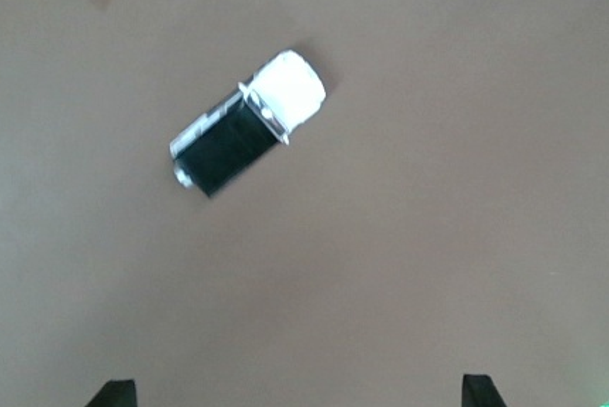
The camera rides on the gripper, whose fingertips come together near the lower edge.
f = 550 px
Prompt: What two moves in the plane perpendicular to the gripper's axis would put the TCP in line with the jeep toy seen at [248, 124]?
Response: Left: 5.7 cm / up: 8.2 cm

